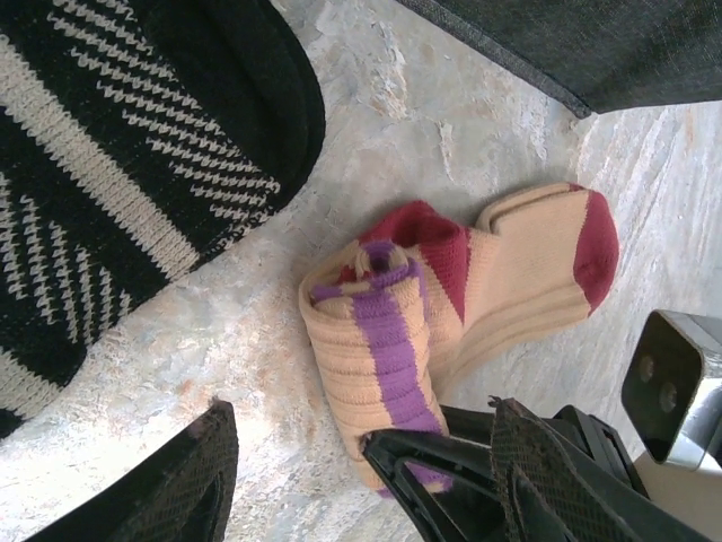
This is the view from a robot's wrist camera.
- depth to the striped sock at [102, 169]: 105 millimeters
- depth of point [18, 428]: 111 millimeters
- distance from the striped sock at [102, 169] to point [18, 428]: 69 millimeters
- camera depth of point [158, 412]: 132 millimeters
